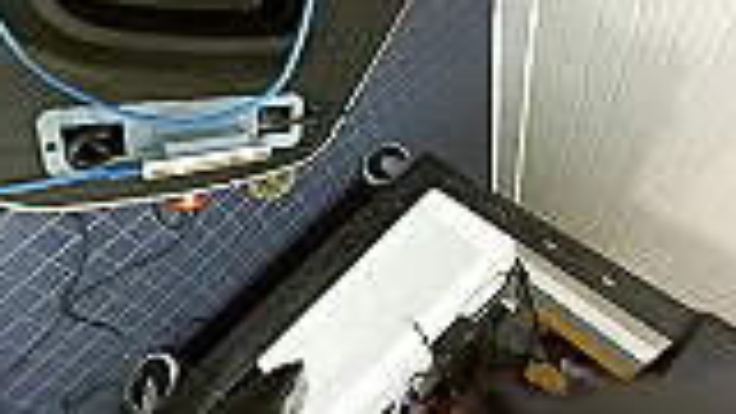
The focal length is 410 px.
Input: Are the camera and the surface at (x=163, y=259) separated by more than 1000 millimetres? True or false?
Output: False.
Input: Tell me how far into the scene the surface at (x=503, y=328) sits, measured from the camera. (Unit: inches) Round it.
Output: Roughly 40 inches.
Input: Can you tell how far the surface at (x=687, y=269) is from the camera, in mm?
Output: Roughly 1330 millimetres.
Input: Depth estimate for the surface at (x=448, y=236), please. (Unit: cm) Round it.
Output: Roughly 88 centimetres.
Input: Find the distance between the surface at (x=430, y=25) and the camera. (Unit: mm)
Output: Roughly 1015 millimetres.
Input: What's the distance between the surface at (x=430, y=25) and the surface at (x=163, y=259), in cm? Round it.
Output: Roughly 81 centimetres.
